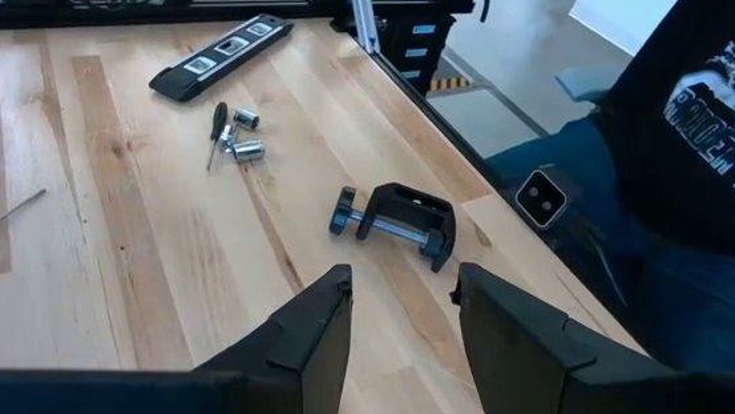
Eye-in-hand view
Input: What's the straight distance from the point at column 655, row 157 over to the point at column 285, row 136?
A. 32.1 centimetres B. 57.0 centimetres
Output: B. 57.0 centimetres
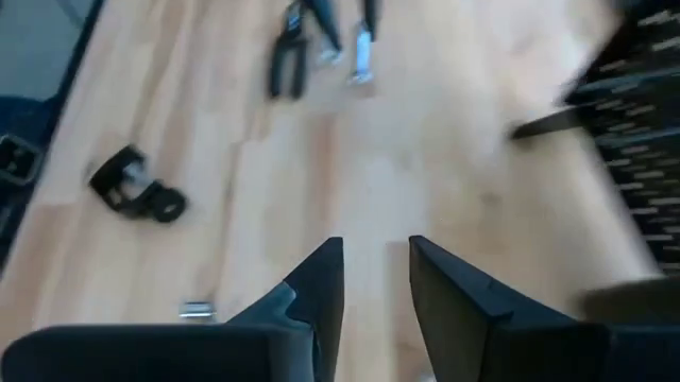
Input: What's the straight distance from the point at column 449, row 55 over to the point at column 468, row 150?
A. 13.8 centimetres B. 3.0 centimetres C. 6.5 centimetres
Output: A. 13.8 centimetres
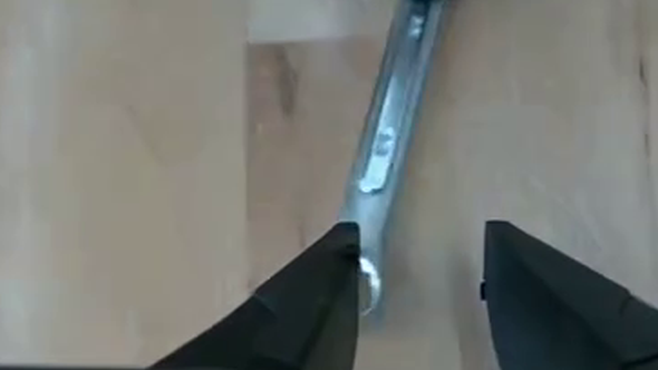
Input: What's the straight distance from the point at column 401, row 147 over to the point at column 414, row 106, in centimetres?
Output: 1.0 centimetres
